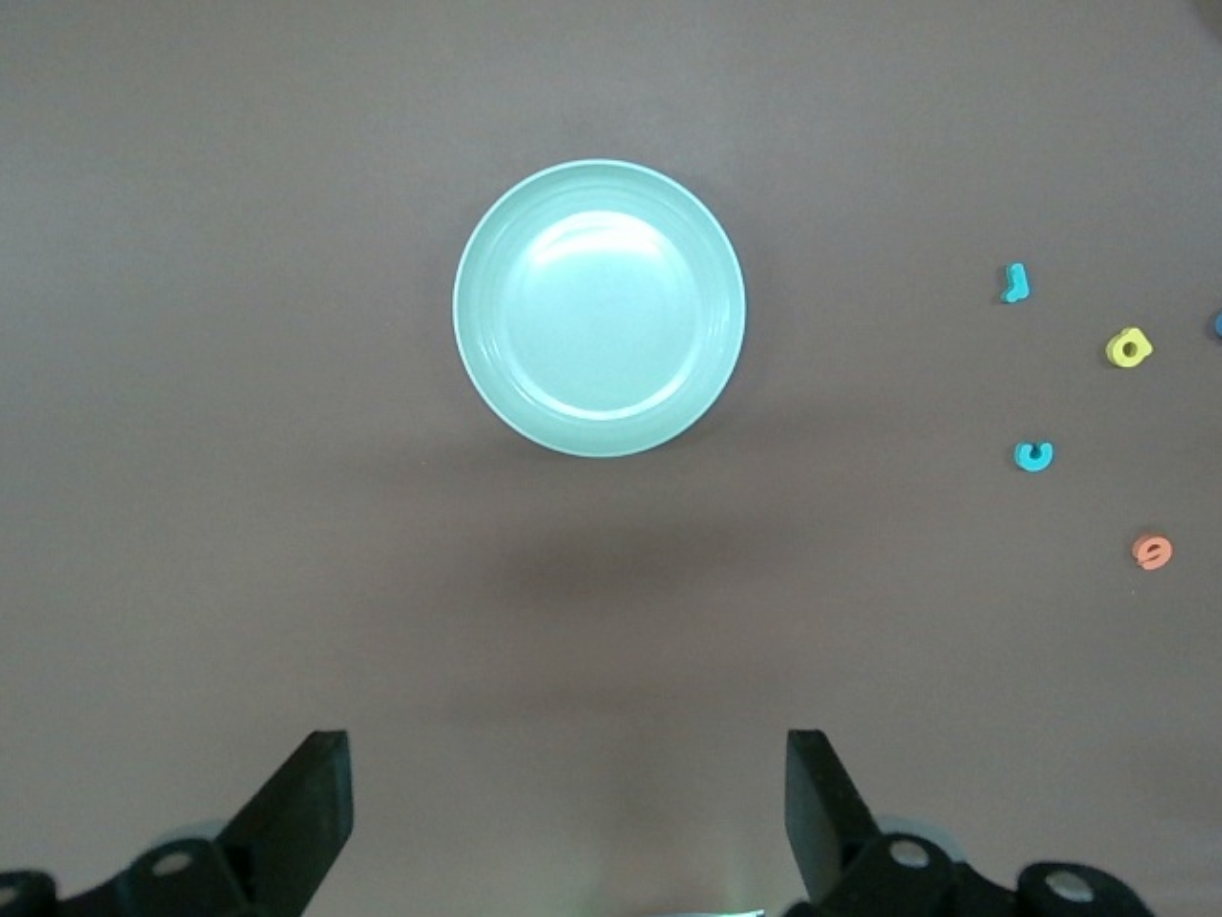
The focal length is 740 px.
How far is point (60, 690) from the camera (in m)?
0.590
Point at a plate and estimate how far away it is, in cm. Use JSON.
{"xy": [600, 297], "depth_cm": 51.4}
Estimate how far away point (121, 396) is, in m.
0.534
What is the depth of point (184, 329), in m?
0.523
